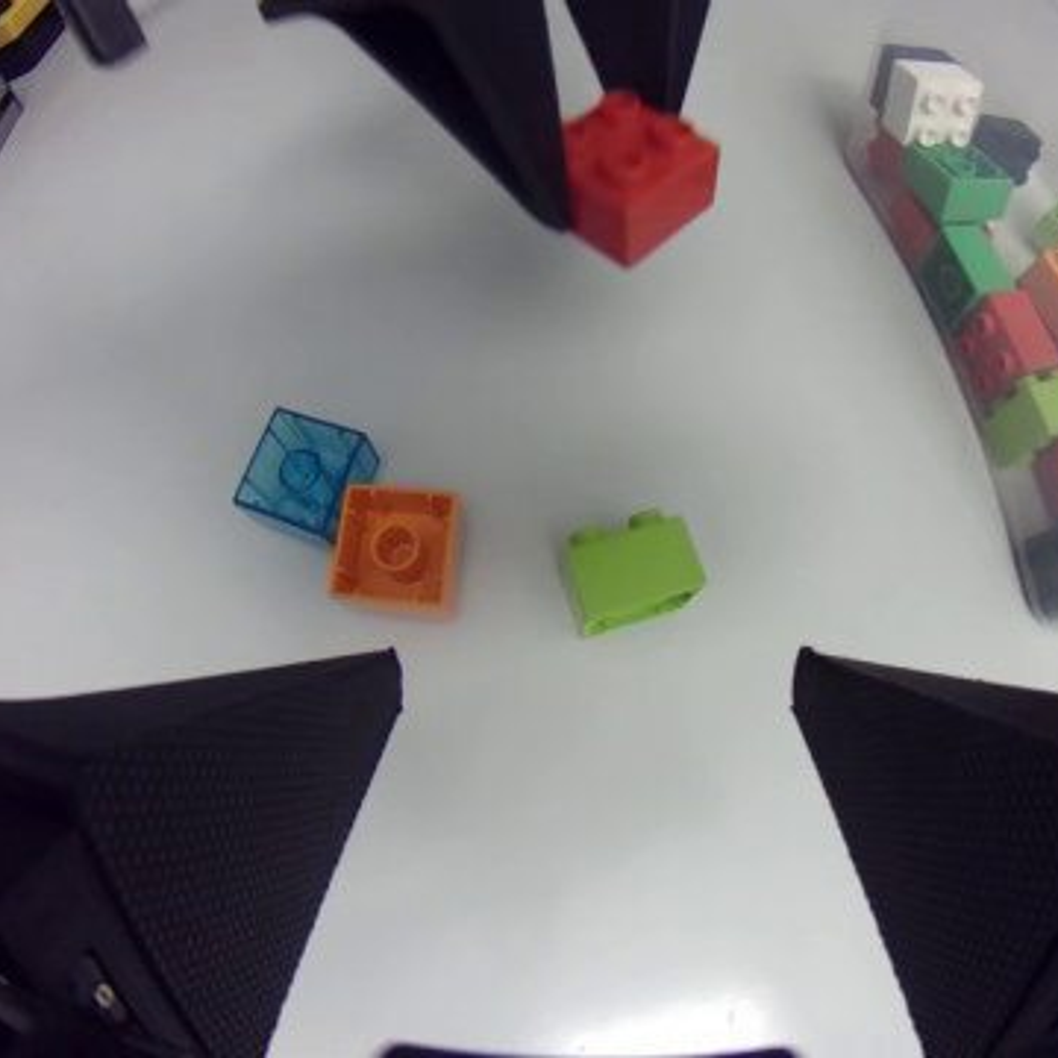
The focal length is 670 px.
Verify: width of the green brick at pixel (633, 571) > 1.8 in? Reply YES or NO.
NO
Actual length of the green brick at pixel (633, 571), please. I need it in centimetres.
around 3.4 cm
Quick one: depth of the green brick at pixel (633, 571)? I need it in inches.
around 6.4 in
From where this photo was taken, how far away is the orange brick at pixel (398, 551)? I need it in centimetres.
around 17.8 cm
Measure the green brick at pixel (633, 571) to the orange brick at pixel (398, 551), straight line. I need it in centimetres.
around 6.6 cm
